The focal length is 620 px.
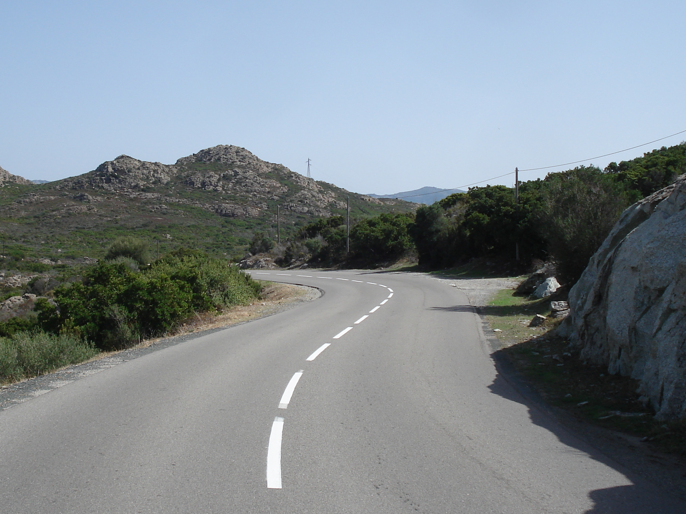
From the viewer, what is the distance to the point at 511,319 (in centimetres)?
1790

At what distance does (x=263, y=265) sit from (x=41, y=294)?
98.2 feet

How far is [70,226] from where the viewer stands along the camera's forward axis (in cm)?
7037

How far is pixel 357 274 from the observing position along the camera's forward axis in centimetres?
4686

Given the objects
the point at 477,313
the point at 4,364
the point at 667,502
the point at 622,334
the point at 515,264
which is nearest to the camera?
the point at 667,502

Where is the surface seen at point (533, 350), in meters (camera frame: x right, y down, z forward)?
(3.74, 1.83, 12.50)

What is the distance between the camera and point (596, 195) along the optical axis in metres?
18.4

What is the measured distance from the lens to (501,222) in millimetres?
41281

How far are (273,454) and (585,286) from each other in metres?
8.36

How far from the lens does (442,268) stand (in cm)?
4801

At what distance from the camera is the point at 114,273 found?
19.5 m

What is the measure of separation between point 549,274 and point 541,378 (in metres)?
13.9

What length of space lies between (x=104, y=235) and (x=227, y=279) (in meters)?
47.2

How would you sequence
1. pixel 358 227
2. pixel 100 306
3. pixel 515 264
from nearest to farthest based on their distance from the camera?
pixel 100 306 < pixel 515 264 < pixel 358 227

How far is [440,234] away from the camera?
160 ft

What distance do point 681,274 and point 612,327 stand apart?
75.1 inches

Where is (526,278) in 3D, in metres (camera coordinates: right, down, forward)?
(8.47, 0.98, 29.37)

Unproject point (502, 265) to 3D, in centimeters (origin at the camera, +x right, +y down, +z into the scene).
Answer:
(1024, 54, 4083)

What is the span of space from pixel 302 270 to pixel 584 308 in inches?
1862

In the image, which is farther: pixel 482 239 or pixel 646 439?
pixel 482 239

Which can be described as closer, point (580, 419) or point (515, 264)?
point (580, 419)

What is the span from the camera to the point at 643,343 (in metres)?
8.45

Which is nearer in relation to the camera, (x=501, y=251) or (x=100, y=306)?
(x=100, y=306)
